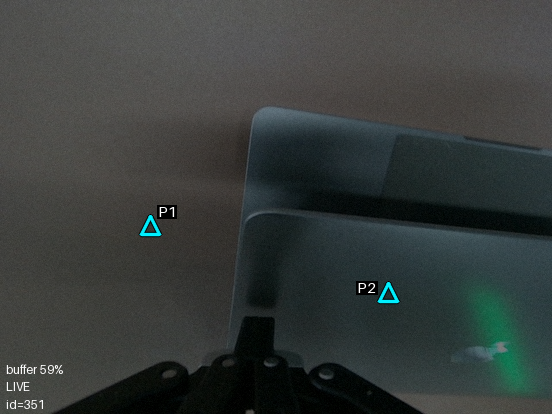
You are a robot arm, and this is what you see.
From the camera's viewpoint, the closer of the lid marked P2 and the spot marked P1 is the lid marked P2.
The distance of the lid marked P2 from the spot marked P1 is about 15 cm.
